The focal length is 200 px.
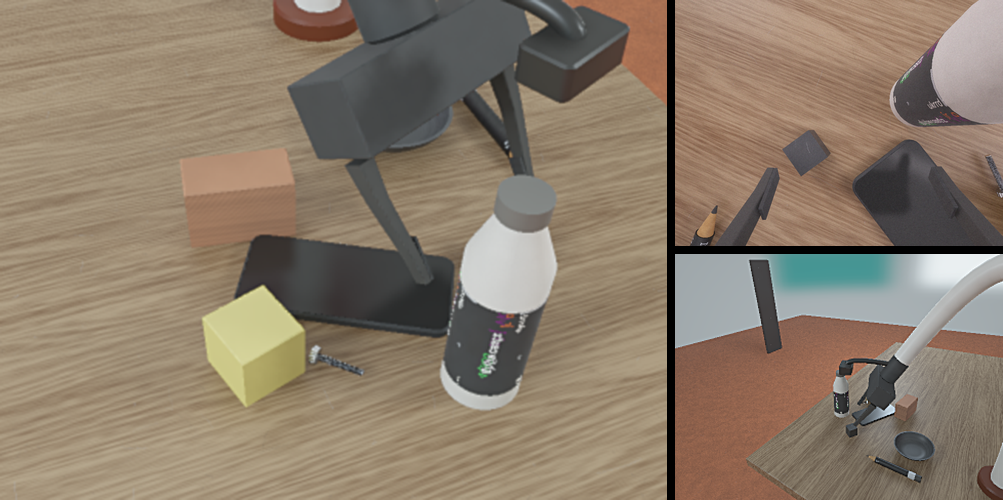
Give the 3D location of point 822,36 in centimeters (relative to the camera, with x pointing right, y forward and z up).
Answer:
(-1.6, 19.2, 8.2)

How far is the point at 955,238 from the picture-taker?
17.1 cm

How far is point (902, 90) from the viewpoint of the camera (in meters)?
0.142

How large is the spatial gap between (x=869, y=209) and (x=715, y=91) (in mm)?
181

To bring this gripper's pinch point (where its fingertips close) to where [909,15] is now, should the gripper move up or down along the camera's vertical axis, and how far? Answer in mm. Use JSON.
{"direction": "up", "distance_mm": 135}

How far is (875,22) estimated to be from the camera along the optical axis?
0.190 meters

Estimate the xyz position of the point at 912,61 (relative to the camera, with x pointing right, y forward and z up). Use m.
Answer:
(0.069, 0.187, 0.057)

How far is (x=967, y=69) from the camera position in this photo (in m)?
0.070

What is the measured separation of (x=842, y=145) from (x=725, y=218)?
0.430 ft

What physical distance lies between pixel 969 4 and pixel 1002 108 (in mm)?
170

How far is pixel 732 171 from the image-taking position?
191mm

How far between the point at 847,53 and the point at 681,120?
0.568 feet

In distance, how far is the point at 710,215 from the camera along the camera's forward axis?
0.180 meters

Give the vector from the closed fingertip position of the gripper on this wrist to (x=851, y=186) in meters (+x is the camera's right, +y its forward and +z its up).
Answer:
(0.001, 0.045, -0.024)

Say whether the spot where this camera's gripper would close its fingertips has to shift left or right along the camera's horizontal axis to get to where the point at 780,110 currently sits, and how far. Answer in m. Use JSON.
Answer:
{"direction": "left", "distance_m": 0.066}

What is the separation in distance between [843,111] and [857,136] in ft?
0.085

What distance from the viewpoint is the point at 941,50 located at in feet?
0.273

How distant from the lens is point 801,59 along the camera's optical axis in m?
0.192

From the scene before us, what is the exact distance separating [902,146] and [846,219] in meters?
0.085

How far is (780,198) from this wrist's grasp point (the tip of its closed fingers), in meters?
0.088

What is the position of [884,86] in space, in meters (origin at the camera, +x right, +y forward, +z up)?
(0.042, 0.187, 0.034)

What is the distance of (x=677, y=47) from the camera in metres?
0.198
